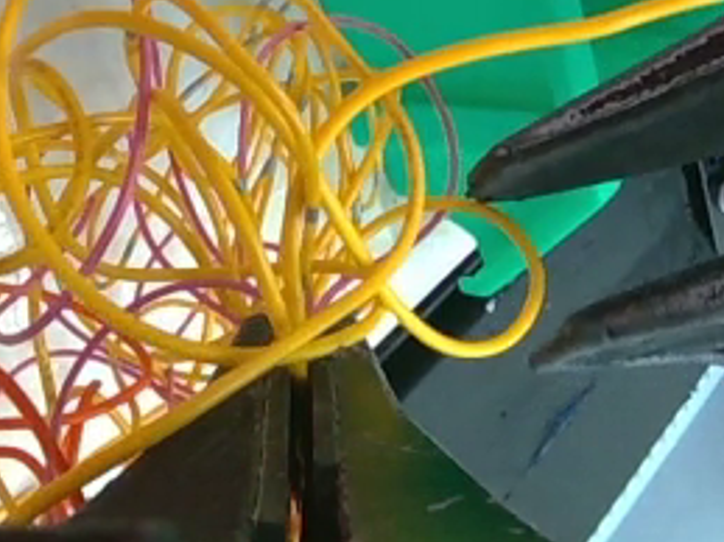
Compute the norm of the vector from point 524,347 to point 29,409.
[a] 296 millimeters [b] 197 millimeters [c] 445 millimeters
[b]
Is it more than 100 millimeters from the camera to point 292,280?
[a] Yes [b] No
[a]
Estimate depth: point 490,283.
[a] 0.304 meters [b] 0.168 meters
[a]
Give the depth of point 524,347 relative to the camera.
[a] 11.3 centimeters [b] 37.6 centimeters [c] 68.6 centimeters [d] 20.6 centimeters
[b]
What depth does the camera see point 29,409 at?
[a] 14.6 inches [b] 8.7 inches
[b]
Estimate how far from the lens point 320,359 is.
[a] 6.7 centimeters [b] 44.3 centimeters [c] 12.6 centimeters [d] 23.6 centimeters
[c]
